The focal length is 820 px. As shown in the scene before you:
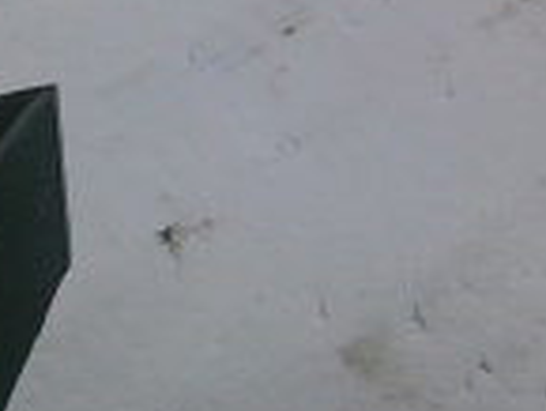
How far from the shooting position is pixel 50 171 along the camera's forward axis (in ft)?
0.34

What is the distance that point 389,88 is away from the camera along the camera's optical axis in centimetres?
21.8

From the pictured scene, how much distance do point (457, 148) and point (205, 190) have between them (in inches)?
2.54

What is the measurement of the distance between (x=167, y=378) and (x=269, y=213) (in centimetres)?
4.6

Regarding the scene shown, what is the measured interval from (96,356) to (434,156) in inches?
3.72

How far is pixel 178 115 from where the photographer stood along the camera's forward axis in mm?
209

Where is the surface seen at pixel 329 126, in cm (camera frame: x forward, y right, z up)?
(20.9, 1.4, 2.1)

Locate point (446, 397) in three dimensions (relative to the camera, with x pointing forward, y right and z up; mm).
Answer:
(168, 35, -38)

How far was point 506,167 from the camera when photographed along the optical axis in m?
0.20

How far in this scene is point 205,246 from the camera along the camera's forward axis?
186mm

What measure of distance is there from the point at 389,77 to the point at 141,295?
9.2cm

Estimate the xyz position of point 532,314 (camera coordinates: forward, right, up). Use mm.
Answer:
(180, 56, -23)

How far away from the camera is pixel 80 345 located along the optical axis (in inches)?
6.69

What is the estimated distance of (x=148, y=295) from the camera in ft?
0.58

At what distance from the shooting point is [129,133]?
0.671 feet

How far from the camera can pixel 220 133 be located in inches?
8.10

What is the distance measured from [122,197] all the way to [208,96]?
0.04m

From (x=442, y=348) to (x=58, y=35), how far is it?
0.437ft
